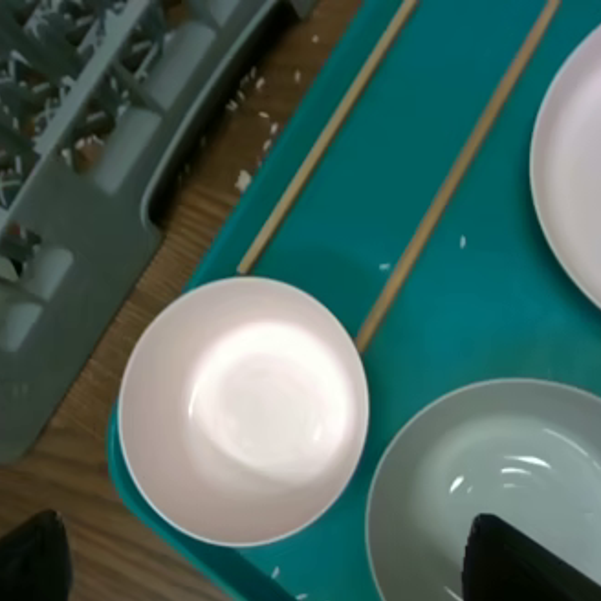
<question>How much left-right adjustment before the fingers are lined up with the small round white bowl at x=242, y=396 in cm?</question>
<answer>1.2 cm left</answer>
<question>How much more must the gripper move forward for its fingers to be level with the small round white bowl at x=242, y=396 in cm?</question>
<answer>about 18.6 cm</answer>
